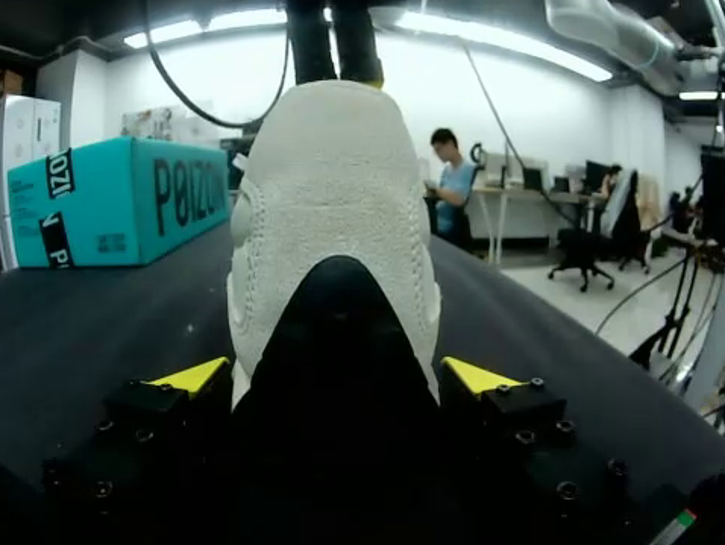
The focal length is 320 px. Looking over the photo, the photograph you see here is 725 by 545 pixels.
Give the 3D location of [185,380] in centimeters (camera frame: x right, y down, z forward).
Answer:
(-5.2, 3.3, 8.2)

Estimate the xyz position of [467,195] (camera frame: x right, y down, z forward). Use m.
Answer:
(0.724, -0.515, 2.056)

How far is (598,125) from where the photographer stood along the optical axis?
334.6 cm

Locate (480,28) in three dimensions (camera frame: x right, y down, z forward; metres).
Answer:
(1.288, -2.481, 2.440)

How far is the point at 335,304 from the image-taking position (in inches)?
2.98

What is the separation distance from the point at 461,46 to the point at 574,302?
9.744 ft

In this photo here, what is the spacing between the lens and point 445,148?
2.102 meters

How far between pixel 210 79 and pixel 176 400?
12.063 ft

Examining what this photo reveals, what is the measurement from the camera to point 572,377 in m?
0.140

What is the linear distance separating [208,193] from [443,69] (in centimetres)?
343.2

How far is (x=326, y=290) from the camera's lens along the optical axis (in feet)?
0.250

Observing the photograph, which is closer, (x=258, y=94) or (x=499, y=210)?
(x=258, y=94)

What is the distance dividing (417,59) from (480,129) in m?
1.047

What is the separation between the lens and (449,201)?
207.2cm

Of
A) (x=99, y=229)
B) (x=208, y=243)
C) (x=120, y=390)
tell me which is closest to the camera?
(x=120, y=390)

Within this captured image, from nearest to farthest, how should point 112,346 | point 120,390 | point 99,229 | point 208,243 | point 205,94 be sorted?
point 120,390
point 112,346
point 99,229
point 208,243
point 205,94

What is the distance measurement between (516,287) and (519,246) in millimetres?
3866

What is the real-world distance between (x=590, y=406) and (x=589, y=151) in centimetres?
485.3

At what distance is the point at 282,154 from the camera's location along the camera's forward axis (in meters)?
0.080

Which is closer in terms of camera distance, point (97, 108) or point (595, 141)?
point (97, 108)

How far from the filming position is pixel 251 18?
7.347 feet

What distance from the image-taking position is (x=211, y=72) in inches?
104.43

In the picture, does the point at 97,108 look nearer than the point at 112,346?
No
